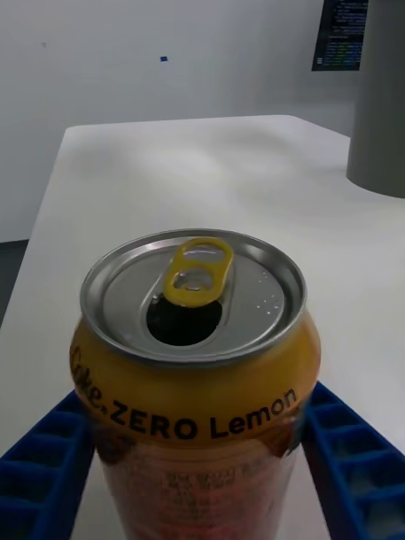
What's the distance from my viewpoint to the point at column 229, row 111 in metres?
1.85 m

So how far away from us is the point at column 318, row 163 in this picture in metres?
0.63 m

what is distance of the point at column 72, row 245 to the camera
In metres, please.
0.37 m

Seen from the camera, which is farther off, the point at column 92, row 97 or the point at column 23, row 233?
the point at column 23, row 233

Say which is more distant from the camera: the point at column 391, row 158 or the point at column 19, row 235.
the point at column 19, row 235

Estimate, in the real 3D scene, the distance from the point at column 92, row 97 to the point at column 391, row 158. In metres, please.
1.62 m

